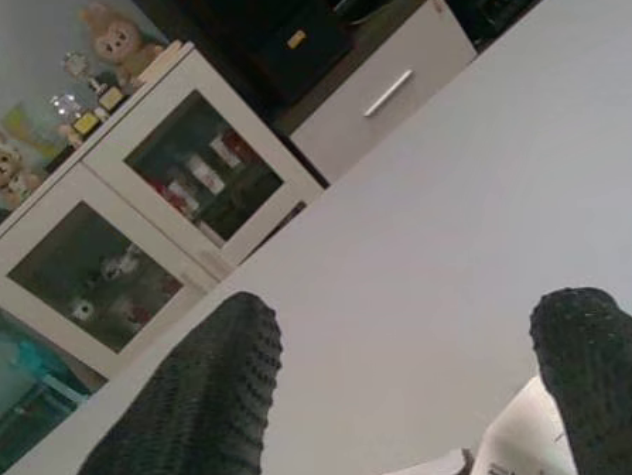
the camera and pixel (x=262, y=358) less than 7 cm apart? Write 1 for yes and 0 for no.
0

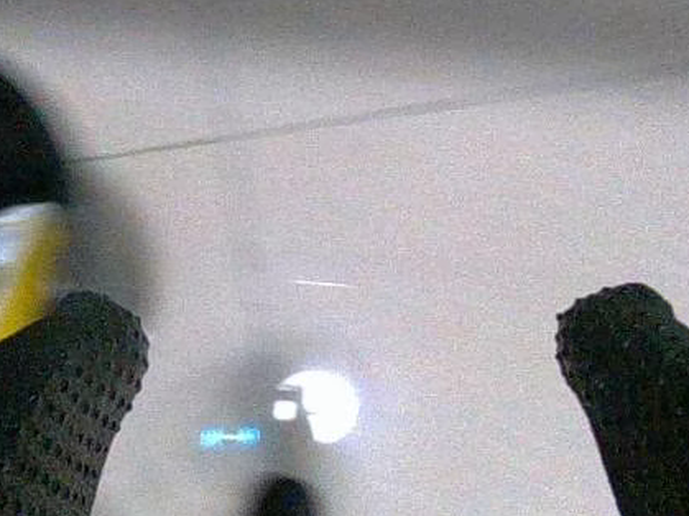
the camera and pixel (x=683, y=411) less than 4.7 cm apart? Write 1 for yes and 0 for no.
0

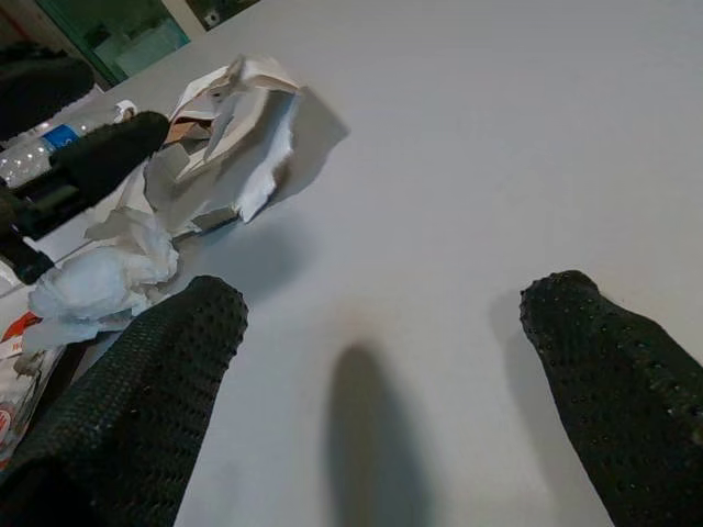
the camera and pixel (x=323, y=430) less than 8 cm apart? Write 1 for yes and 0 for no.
0

